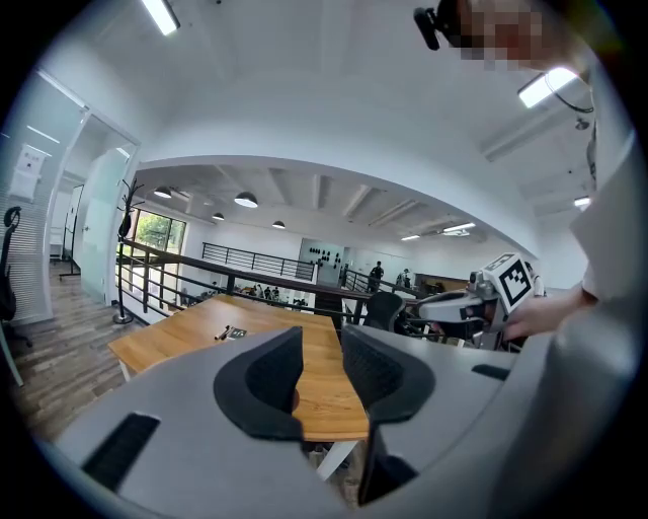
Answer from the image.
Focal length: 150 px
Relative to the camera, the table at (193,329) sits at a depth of 0.60 m.
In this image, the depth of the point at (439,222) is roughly 4.95 m.
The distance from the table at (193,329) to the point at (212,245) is 8.07 m.
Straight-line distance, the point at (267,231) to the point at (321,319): 6.92 m.
